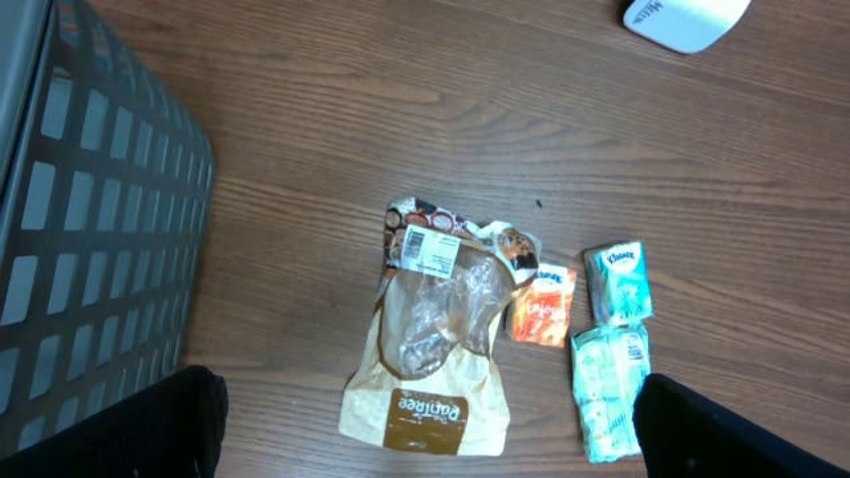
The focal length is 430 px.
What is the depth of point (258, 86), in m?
0.394
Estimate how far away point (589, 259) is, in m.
0.412
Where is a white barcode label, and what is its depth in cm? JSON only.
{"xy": [429, 250], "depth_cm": 37.8}
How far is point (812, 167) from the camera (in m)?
0.448
